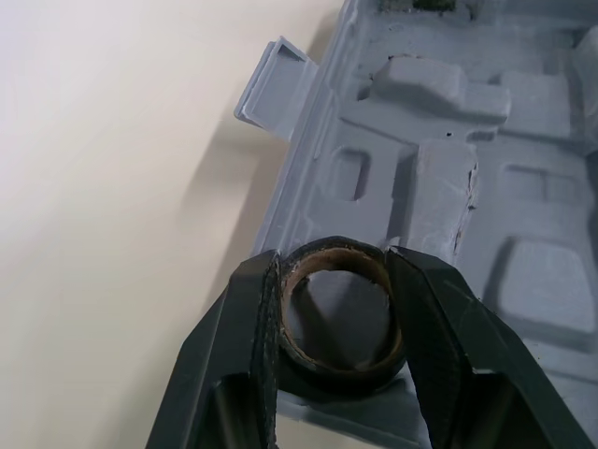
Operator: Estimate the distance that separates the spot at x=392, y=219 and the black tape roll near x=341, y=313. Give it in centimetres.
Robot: 3.6 cm
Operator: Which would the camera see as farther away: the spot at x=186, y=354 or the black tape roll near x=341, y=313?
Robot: the black tape roll near x=341, y=313
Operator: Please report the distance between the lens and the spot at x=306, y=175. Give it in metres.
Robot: 0.126 m
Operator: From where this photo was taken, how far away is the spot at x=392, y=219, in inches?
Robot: 4.7 in
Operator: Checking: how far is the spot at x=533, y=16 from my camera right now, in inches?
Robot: 6.5 in
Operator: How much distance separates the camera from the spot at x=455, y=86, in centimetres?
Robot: 14.2 cm
